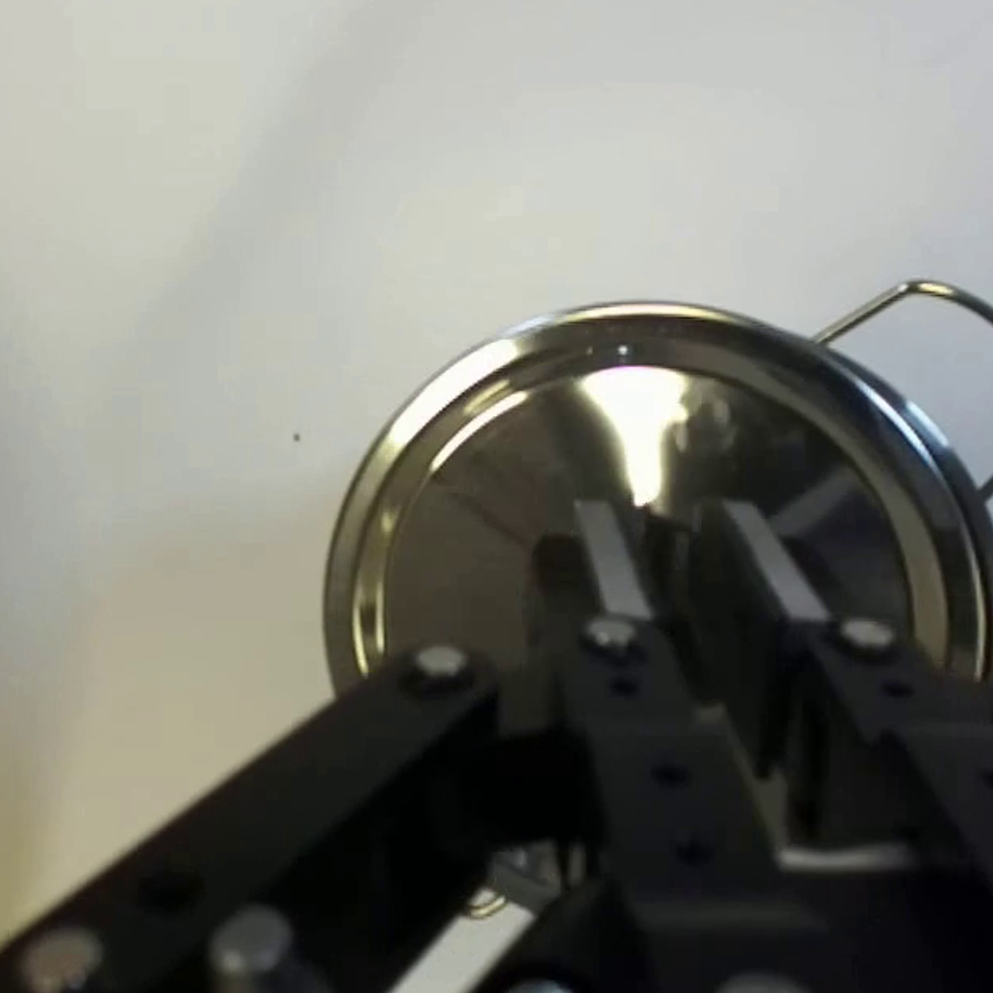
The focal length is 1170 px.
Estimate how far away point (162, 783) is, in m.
0.278
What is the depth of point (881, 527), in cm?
19.0
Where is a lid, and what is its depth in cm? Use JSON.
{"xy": [662, 404], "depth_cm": 19.7}
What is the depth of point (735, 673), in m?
0.151
